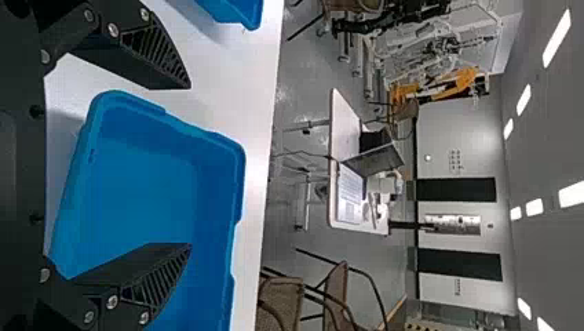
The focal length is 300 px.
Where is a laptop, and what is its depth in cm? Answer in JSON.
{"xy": [382, 159], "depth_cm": 134.1}
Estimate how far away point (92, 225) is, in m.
0.342
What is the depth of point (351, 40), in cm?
384.7
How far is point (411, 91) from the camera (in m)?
6.010
